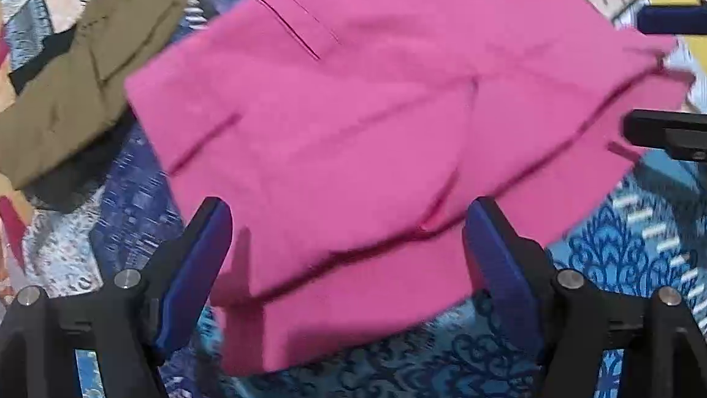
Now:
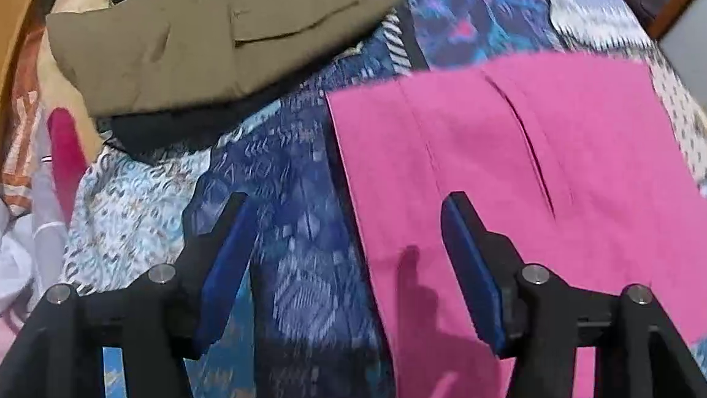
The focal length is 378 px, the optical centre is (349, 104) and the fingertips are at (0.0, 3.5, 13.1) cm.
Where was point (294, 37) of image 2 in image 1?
[136, 57]
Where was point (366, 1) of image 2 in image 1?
out of view
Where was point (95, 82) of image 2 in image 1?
[14, 164]
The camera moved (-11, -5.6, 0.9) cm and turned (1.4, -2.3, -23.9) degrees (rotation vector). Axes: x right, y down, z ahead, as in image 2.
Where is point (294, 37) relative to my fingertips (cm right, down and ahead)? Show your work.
In image 1: (136, 57)
Lens distortion: too large to triangulate
Depth ≈ 32.0 cm
Right of the camera ≈ -4.8 cm
Down from the camera ≈ -5.8 cm
From the fingertips = (right, down, depth) - fingertips = (-4.8, -5.8, 32.0) - (0.0, 3.5, 13.1) = (-4.8, -9.3, 18.9) cm
Is that point where the fingertips would close? no
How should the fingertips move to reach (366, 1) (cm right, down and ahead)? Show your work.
In image 1: out of view, so can't triangulate
Depth ≈ 33.0 cm
Right of the camera ≈ 1.5 cm
Down from the camera ≈ -9.2 cm
From the fingertips = (right, down, depth) - fingertips = (1.5, -9.2, 33.0) - (0.0, 3.5, 13.1) = (1.5, -12.7, 19.9) cm
Is that point where the fingertips would close? no
